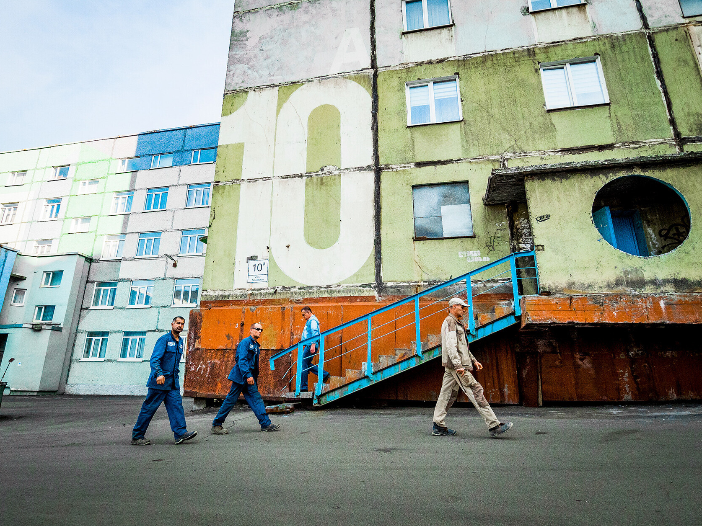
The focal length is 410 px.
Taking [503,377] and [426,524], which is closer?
[426,524]

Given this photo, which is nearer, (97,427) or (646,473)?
(646,473)

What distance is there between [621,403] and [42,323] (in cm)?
2831

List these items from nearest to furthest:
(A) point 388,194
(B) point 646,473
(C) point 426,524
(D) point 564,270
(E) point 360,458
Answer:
1. (C) point 426,524
2. (B) point 646,473
3. (E) point 360,458
4. (D) point 564,270
5. (A) point 388,194

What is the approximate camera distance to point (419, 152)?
1136 centimetres

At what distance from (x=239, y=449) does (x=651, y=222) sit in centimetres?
1019

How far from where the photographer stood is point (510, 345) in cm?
941

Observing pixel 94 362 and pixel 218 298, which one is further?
pixel 94 362

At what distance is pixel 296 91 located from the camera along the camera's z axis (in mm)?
12916

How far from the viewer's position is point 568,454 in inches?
178

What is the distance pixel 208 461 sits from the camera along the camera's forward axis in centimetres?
478

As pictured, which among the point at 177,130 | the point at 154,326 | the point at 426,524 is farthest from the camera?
the point at 177,130

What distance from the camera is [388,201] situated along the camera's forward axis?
36.5 ft

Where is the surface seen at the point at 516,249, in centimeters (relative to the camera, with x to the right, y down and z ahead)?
(406, -32, 1005)

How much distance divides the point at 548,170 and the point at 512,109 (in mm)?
3079

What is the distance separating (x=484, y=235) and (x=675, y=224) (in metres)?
4.25

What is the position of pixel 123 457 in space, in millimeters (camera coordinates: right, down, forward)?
(-2916, 2490, 5220)

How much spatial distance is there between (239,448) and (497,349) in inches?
250

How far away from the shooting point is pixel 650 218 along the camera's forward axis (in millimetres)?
9697

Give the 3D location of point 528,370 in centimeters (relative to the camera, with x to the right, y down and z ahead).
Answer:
(400, 242, 922)

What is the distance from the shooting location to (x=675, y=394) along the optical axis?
8.58 meters

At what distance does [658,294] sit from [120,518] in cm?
904

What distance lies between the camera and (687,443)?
4.80 metres
